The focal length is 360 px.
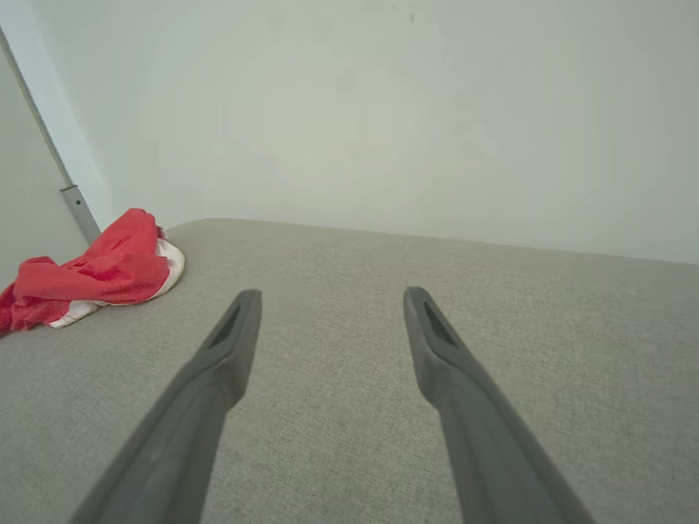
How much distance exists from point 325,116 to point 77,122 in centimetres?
78.7

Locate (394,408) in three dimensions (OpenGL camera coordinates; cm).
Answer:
(2.6, -8.5, -20.2)

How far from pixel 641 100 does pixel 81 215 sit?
1210 mm

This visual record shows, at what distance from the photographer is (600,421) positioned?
0.579ft

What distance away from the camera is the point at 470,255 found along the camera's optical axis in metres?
0.354

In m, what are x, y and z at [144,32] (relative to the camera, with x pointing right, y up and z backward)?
(-0.402, 0.451, -0.715)

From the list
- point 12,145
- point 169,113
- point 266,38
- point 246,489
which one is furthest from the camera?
point 12,145

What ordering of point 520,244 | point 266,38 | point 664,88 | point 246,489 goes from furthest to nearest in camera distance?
point 266,38
point 520,244
point 664,88
point 246,489

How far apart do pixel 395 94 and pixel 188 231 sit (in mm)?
380

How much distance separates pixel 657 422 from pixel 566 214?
37.3 cm

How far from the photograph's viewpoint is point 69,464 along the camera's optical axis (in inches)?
8.33

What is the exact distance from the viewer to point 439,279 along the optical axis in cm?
31.8

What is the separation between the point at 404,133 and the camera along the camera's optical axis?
1.813ft

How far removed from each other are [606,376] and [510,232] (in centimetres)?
36.4

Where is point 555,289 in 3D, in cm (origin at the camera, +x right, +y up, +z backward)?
(16.4, -2.2, -28.3)

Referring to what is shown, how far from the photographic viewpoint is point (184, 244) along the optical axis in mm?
511

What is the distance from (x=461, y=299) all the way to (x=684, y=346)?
140 millimetres

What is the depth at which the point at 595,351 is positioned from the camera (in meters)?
0.217

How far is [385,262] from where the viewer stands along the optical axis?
14.30 inches

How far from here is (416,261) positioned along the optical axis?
0.355 m

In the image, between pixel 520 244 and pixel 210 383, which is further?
pixel 520 244

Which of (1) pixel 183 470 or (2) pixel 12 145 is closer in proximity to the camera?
(1) pixel 183 470
